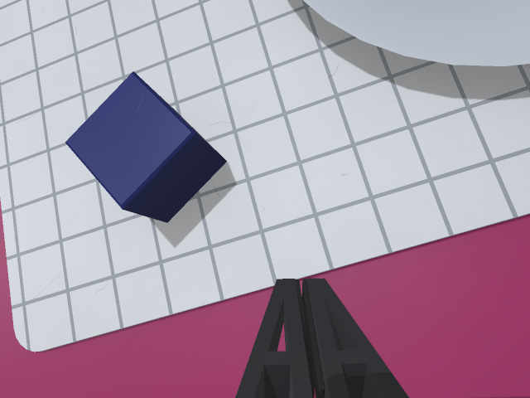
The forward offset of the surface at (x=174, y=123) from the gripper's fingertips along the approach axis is 32mm.
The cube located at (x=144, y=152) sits 62mm from the gripper's fingertips.
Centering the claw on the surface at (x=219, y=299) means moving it 26mm left and 24mm down.
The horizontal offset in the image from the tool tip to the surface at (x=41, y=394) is 94mm left.
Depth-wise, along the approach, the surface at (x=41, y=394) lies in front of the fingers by 17mm.
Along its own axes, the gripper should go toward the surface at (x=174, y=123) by 37mm left and 37mm up.
